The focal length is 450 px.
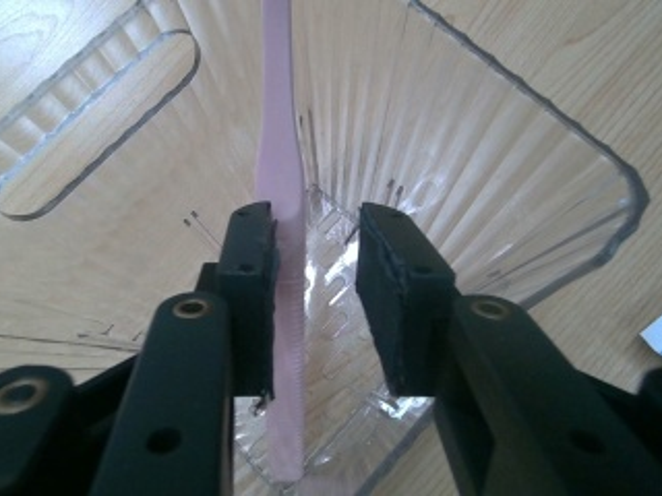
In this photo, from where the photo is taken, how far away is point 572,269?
179 millimetres

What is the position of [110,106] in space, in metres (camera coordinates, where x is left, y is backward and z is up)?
(0.108, -0.210, 0.070)

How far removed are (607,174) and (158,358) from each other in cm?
19.2

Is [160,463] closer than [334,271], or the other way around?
[160,463]

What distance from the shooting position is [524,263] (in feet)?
0.60

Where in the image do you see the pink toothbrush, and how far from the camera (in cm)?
(280, 156), 9.0 cm

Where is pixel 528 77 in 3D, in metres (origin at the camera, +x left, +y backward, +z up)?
(-0.086, -0.206, 0.075)

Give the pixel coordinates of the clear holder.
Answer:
(574, 133)

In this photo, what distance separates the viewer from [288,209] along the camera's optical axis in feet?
0.31

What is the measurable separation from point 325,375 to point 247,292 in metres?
0.10

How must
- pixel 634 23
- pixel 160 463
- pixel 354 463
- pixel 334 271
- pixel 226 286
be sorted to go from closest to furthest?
pixel 160 463 < pixel 226 286 < pixel 354 463 < pixel 334 271 < pixel 634 23

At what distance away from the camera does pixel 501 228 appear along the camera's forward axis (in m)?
0.19

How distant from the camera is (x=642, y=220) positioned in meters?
0.18

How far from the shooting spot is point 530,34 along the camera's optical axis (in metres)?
0.21

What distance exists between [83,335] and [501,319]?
0.546 feet

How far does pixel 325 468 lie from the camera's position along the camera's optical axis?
16.1 centimetres

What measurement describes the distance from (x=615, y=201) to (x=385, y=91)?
0.337 ft

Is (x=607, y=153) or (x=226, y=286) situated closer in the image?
(x=226, y=286)

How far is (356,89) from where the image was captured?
0.21m
